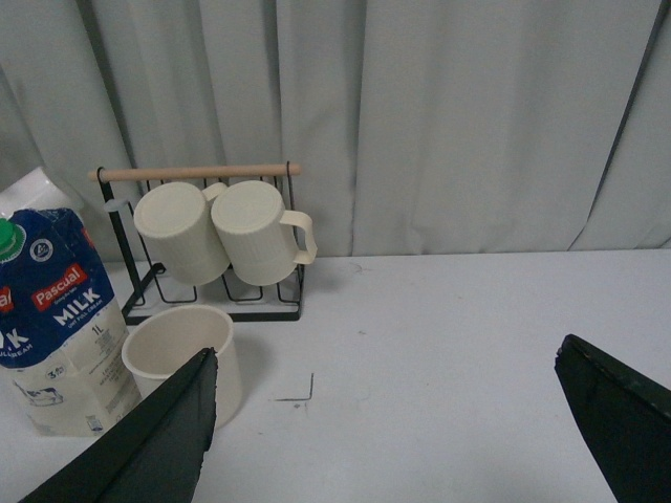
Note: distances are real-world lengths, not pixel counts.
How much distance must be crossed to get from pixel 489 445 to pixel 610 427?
1.068ft

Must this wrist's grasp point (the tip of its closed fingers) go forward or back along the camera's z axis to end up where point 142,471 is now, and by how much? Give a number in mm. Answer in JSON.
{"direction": "back", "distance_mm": 32}

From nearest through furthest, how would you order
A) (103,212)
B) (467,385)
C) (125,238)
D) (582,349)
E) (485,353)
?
1. (582,349)
2. (467,385)
3. (485,353)
4. (125,238)
5. (103,212)

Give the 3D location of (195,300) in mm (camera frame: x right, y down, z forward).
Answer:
(-184, 57, 545)

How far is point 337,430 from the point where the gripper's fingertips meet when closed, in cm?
31.4

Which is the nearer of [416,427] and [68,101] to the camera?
[416,427]

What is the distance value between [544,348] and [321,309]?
0.876 ft

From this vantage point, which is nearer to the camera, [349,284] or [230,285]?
[230,285]

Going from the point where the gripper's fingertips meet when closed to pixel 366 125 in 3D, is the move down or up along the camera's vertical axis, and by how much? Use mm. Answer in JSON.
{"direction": "up", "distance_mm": 182}

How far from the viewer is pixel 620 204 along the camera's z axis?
1.922ft

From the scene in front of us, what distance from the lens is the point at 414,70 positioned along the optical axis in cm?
47.3

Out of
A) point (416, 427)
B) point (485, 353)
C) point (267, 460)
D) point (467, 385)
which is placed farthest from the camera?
point (485, 353)

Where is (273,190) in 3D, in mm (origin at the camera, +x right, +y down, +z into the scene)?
(-67, -70, 443)

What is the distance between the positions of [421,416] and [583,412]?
328 mm

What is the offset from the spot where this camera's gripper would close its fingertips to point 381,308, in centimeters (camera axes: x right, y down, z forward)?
(5.0, 4.5, 43.8)

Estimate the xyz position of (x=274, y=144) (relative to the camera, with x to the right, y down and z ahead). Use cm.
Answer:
(-7.7, -14.0, 52.0)

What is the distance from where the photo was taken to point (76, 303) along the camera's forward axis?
0.321 meters

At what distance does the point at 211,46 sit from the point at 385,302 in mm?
365

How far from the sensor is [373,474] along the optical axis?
13.62 inches

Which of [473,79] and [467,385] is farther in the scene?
[473,79]

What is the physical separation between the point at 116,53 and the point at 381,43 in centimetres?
30.7

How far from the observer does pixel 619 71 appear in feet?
1.560

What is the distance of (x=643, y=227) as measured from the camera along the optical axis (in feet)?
2.027

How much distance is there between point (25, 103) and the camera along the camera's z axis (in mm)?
490

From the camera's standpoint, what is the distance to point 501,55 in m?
0.475

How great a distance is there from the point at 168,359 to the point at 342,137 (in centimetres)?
32.8

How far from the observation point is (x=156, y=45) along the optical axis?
45.2cm
